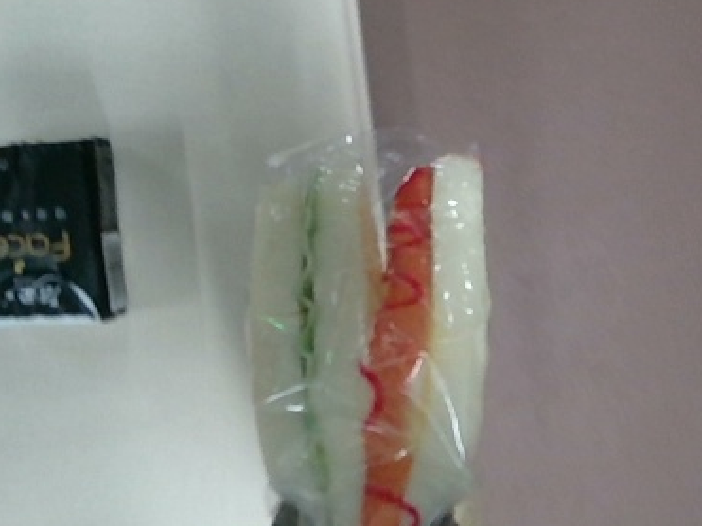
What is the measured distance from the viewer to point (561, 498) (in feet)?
1.08

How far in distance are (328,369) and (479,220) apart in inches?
1.75

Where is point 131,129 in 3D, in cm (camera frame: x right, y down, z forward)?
(-9.2, -5.7, 31.8)

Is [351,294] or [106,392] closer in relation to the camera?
[351,294]

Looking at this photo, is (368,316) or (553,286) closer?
(368,316)

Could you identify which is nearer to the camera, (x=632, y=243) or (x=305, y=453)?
(x=305, y=453)

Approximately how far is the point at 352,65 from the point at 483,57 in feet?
0.19

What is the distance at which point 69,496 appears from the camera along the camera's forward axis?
33.6cm

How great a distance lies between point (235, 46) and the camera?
31.2cm

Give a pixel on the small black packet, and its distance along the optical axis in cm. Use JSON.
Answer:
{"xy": [40, 231], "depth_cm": 29.5}

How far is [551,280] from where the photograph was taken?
320 mm

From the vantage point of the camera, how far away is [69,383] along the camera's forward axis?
0.33m

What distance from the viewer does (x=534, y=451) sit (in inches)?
12.95

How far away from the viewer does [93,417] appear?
332 mm

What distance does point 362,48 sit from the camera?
1.021ft

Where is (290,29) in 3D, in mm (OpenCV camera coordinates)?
(-25, -99, 310)

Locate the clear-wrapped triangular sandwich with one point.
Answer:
(369, 396)

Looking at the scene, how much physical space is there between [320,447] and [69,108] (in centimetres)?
24.2
